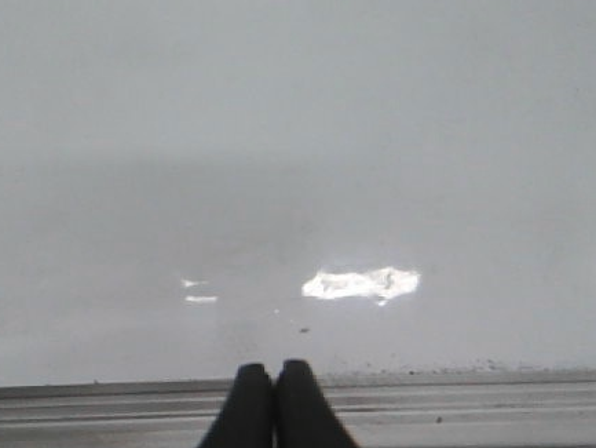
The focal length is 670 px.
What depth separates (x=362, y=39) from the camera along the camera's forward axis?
0.18 meters

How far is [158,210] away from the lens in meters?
0.17

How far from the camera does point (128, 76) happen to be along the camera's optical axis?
0.17 meters

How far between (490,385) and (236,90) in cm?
9.8

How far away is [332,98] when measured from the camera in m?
0.17

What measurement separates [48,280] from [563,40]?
0.14 m

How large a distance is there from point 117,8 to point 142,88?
0.02 metres

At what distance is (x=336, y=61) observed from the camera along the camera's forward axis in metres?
0.17

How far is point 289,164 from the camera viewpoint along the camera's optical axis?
173mm

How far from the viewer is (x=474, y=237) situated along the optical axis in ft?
0.57

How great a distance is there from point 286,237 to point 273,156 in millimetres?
21

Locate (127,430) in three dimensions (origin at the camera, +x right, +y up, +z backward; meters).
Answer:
(-0.042, -0.051, -0.164)

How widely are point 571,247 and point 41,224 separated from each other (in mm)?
135

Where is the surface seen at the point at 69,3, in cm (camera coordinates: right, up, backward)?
(-5.8, 5.6, -17.2)

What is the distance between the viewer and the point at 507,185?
176mm

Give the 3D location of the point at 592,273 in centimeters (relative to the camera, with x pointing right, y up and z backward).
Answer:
(7.5, -1.3, -17.6)

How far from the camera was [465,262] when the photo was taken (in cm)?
17.5
